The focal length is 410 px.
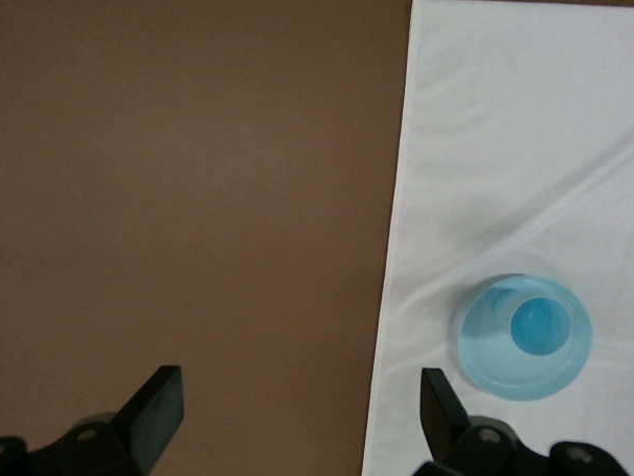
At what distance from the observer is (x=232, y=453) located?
24.79 inches

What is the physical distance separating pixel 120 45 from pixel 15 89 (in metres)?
0.171

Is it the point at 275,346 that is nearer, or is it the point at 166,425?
the point at 166,425

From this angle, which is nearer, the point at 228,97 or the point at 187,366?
the point at 228,97

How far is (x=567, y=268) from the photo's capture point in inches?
22.03

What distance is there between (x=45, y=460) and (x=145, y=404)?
2.6 centimetres

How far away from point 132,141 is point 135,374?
13.81 inches

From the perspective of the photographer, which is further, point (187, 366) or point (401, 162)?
point (187, 366)

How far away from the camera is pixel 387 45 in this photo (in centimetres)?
54.7

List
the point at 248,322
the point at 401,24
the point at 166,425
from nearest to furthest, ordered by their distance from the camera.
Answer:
the point at 166,425 → the point at 401,24 → the point at 248,322

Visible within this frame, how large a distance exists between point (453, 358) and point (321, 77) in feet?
1.449

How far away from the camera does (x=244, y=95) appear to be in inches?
22.40

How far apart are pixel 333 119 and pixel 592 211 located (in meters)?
0.382

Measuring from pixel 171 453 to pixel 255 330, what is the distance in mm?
247

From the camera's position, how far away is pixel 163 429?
0.138m

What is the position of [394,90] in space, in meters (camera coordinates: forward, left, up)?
(0.552, -0.107, 0.202)

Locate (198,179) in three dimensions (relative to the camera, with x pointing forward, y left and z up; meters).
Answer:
(0.587, 0.170, 0.084)

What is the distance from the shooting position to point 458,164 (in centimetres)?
55.6

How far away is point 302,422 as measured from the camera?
0.615 m

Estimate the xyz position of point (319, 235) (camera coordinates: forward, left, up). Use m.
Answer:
(0.582, -0.004, 0.003)

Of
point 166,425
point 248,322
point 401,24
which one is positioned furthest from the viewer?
point 248,322

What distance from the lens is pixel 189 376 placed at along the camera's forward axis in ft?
2.036

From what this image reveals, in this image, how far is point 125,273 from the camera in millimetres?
610
